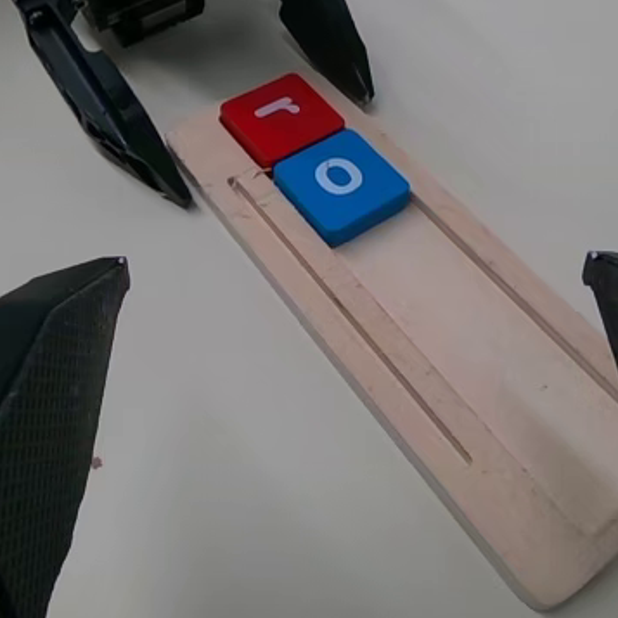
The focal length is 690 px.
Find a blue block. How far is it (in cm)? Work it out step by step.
Position in the image: (343, 187)
Edges: (310, 148), (377, 224)
Span in the image = √((377 − 310)² + (224 − 148)²) = 101 px
Physical span ≈ 3.3 cm
Depth = focal length × physical span / span in the image = 690 × 3.3 / 101 = 22.5 cm
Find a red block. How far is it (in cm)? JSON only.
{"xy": [283, 118], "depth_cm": 22.8}
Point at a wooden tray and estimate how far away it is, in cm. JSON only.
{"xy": [490, 379], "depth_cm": 18.3}
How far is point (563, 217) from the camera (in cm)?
21.9
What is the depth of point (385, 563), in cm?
15.7
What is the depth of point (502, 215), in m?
0.22
